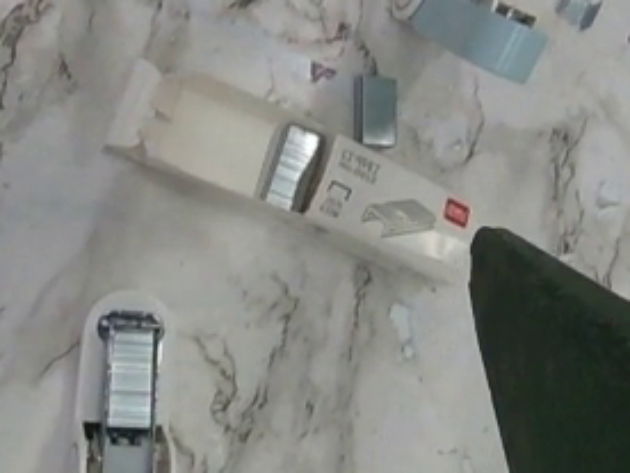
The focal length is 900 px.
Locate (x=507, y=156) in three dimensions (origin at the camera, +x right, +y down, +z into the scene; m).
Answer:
(0.069, -0.029, 0.328)

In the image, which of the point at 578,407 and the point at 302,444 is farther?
the point at 302,444

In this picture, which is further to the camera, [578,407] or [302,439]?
[302,439]

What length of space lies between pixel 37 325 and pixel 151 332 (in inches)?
1.37

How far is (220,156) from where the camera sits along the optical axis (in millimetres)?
280

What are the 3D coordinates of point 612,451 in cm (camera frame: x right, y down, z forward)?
(3.1, 2.2, 9.9)

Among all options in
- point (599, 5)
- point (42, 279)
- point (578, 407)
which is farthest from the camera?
point (599, 5)

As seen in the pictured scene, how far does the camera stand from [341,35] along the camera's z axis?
12.04 inches

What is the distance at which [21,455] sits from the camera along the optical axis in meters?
0.259

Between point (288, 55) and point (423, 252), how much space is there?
0.079m

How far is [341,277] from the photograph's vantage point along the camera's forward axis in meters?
0.300

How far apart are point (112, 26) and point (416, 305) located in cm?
13.7

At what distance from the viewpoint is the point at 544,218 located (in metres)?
0.332

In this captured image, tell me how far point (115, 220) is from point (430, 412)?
12.3 cm

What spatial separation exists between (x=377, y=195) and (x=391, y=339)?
0.052m

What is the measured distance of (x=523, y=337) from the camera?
127mm

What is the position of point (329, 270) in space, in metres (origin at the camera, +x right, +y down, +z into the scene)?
(0.004, 0.011, 0.299)

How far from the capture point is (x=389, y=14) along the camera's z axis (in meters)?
0.313

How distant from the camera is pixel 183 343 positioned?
27.9cm

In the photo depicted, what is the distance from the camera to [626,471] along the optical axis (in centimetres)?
9.6

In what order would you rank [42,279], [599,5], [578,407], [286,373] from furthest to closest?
1. [599,5]
2. [286,373]
3. [42,279]
4. [578,407]

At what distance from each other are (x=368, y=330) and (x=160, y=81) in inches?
4.19

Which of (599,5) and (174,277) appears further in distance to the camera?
(599,5)
